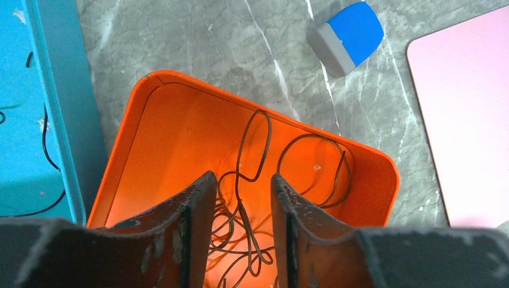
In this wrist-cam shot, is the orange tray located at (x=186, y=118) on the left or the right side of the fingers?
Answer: left
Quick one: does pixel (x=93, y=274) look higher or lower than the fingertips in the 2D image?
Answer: lower
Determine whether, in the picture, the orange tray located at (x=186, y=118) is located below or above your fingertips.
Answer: above
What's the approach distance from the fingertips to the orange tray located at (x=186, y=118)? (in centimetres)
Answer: 6.0
